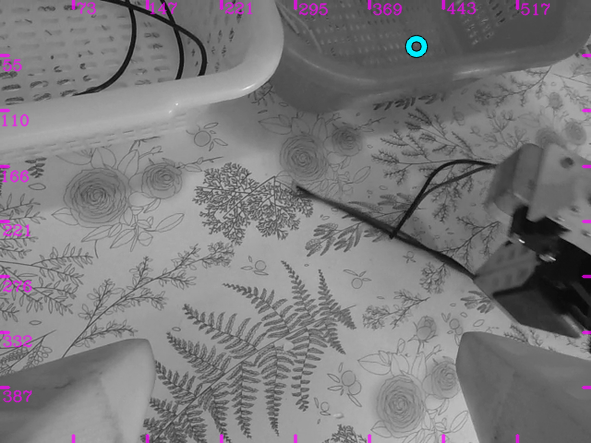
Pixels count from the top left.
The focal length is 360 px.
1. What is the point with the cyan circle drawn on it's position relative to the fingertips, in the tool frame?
Approximately 10.7cm right, 7.4cm up and 30.4cm forward.
